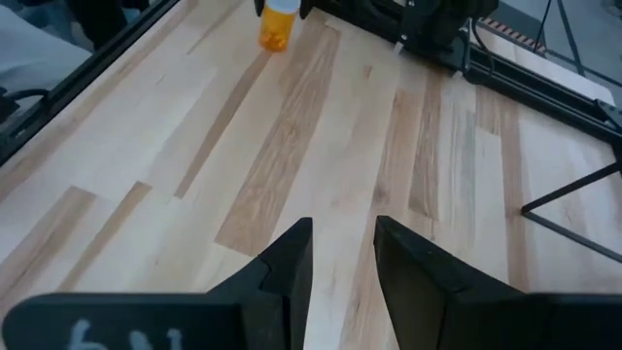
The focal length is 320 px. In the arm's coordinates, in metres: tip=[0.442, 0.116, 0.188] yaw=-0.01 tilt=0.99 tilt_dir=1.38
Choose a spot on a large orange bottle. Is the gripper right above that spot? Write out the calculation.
Large orange bottle: at (273, 33)
Going straight down, the gripper lands at: (268, 324)
Offset right in the image ~ -0.031 m
Offset up in the image ~ 0.328 m
Image right, in the arm's axes = (cos(yaw), sin(yaw)) = (cos(-0.01), sin(-0.01)) = (1.000, -0.010)
Image up, in the arm's axes = (-sin(yaw), cos(yaw)) = (0.010, 1.000)
Move = offset right * image right + offset up * image up = -0.031 * (1.000, -0.010) + 0.328 * (0.010, 1.000) = (-0.028, 0.328) m
New position = tip + move = (0.442, 0.116) + (-0.028, 0.328) = (0.414, 0.444) m
Distance to move = sqrt((-0.028)**2 + 0.328**2) = 0.329 m
Lined up (within 0.02 m)? 0.329 >= 0.02, so no
